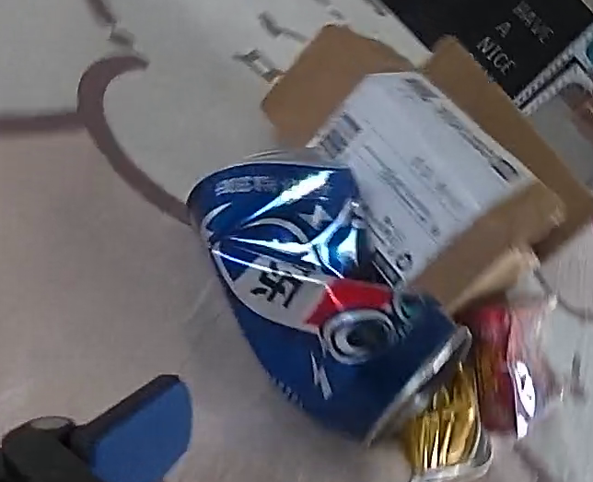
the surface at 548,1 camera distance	182.4 cm
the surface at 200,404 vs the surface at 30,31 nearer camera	the surface at 200,404
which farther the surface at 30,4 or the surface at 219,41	the surface at 219,41
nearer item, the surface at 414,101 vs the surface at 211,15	the surface at 414,101
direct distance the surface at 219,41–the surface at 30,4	11.4 cm
